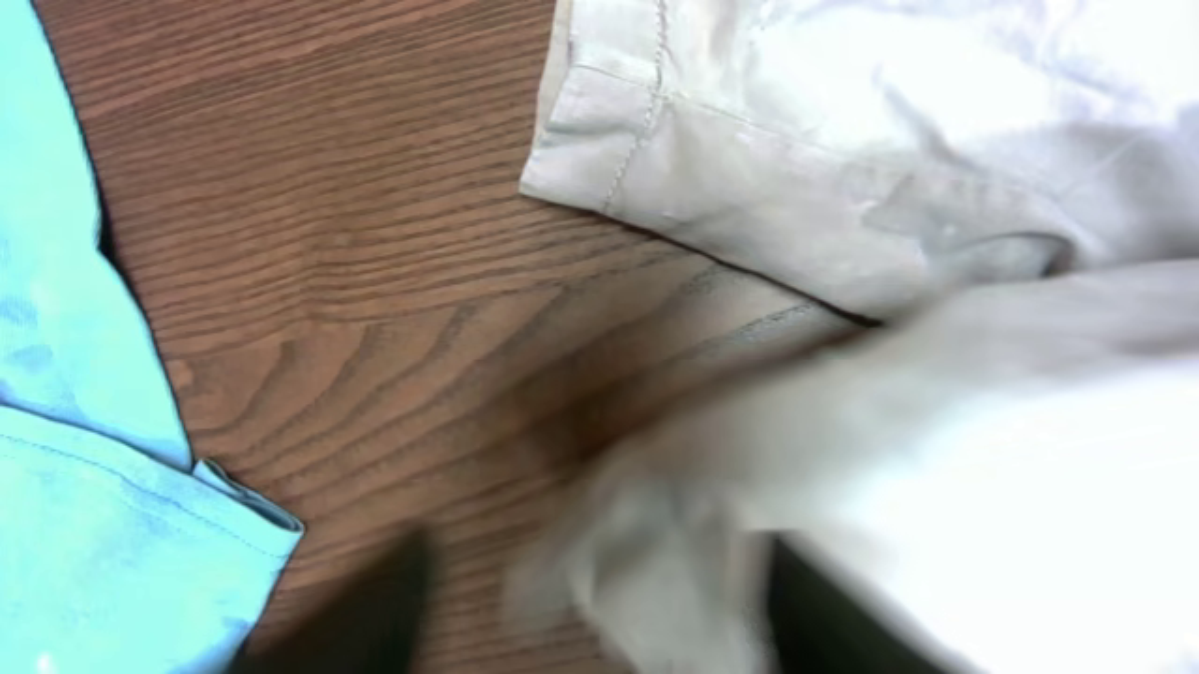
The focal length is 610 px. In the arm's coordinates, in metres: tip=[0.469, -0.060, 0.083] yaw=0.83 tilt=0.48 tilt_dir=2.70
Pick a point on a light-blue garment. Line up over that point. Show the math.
Light-blue garment: pixel (147, 545)
Going straight down, the gripper lands at: (642, 453)
Offset right in the picture ≈ -0.159 m
Offset up in the picture ≈ -0.035 m
Picture right, in the arm's axes = (cos(yaw), sin(yaw)) = (cos(0.83), sin(0.83)) = (0.675, 0.738)
Picture up, in the arm's axes = (-sin(yaw), cos(yaw)) = (-0.738, 0.675)
Move = offset right · picture right + offset up · picture up = -0.159 · (0.675, 0.738) + (-0.035) · (-0.738, 0.675) = (-0.081, -0.141) m
Goal = tip + move = (0.469, -0.060) + (-0.081, -0.141) = (0.388, -0.201) m
Length of the move = √((-0.081)² + (-0.141)²) = 0.163 m
Lined up before the move (within 0.02 m)? 0.163 ≥ 0.02, so no
